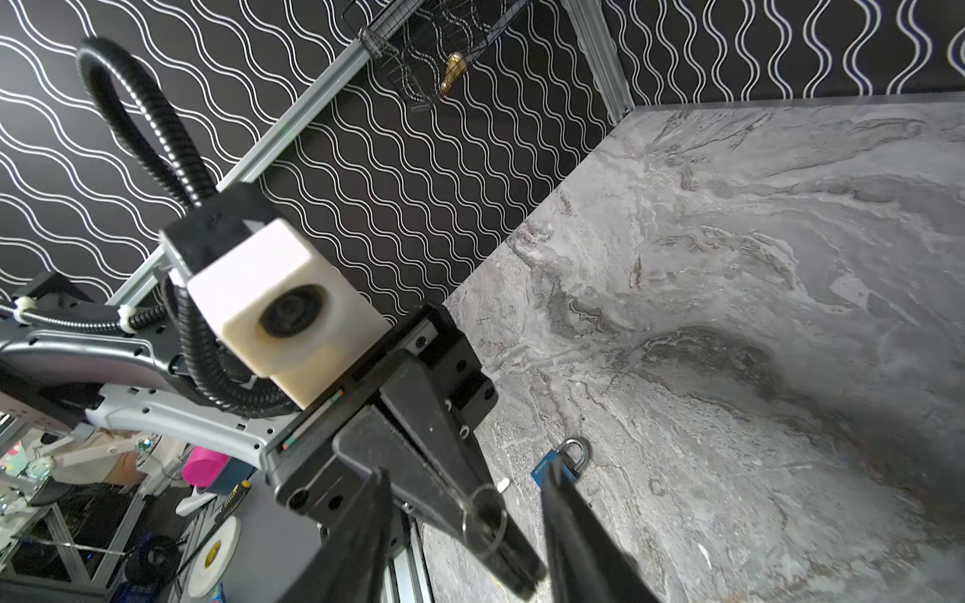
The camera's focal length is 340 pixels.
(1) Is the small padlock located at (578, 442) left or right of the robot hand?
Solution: Right
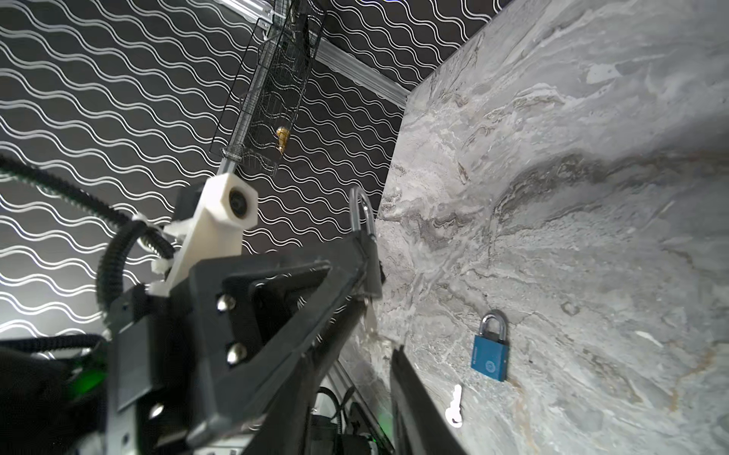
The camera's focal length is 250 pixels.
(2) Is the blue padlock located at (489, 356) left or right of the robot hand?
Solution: Right
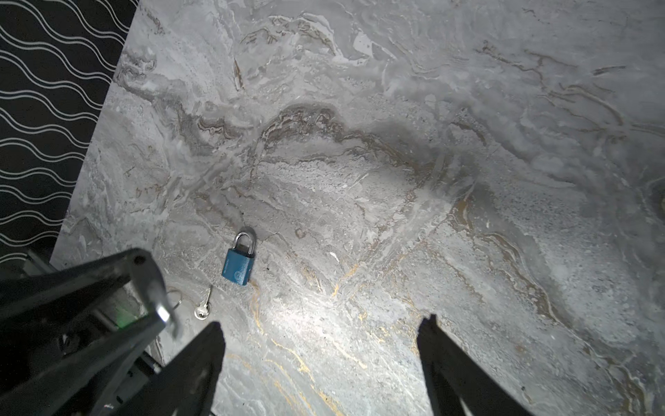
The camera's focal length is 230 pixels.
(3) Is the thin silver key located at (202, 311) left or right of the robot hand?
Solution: Left
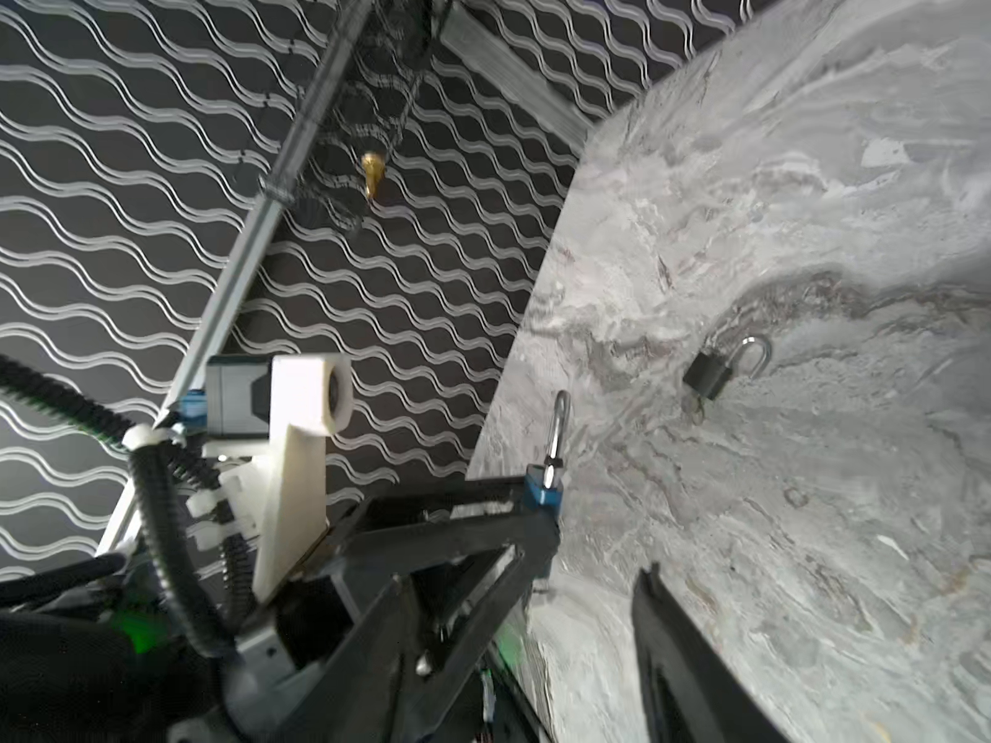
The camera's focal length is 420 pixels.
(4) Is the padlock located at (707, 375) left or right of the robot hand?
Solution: Right
